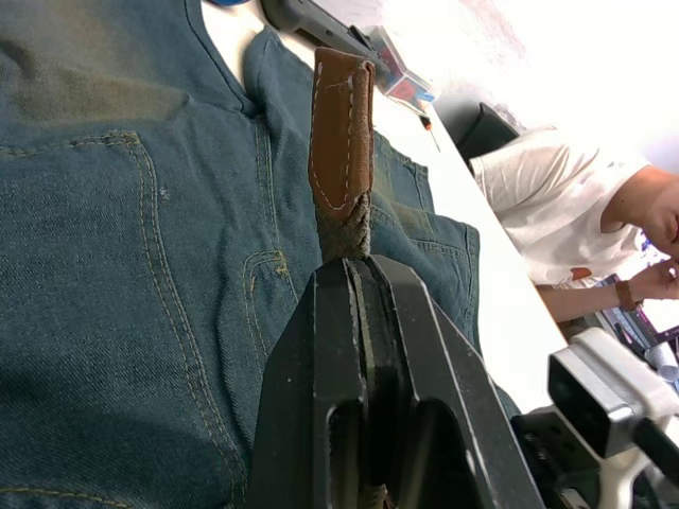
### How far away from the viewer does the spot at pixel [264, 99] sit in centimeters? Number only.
36.2

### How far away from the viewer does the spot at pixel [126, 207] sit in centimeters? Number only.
22.1

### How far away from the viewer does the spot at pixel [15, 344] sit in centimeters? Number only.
15.4

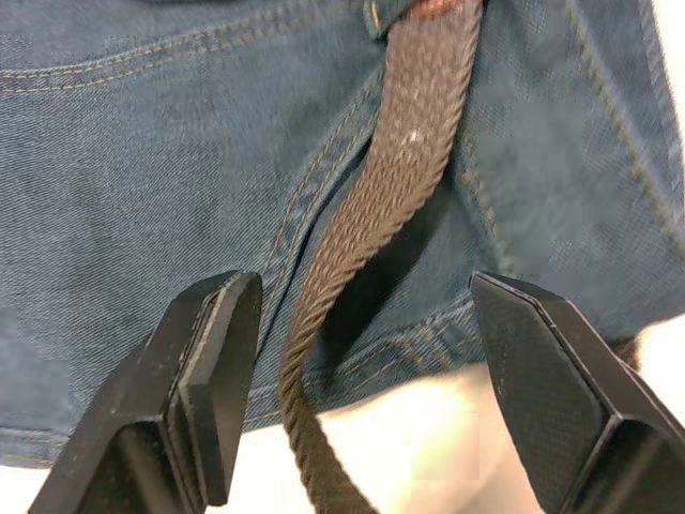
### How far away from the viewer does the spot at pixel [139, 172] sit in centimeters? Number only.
12.3

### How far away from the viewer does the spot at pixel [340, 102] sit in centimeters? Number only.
12.1

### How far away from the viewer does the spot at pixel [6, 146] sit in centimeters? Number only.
12.2

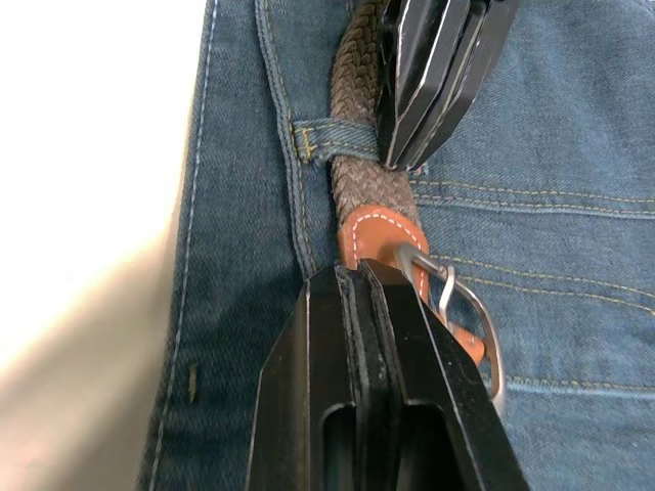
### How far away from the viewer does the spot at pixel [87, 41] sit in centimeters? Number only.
12.8

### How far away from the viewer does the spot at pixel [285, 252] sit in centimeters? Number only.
11.2

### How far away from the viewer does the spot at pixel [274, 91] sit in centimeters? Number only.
12.6

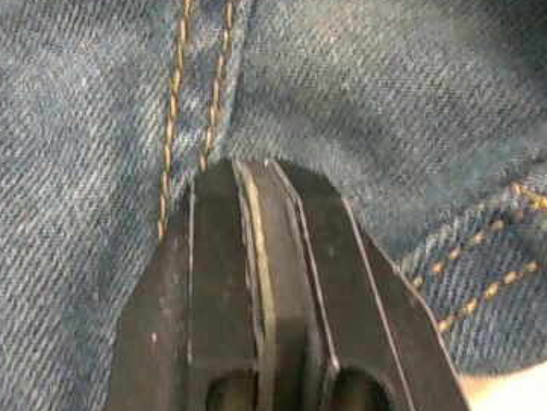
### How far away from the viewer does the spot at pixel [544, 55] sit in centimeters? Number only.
9.3

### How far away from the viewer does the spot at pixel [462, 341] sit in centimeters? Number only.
8.8

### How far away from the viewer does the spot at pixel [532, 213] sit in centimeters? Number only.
8.6

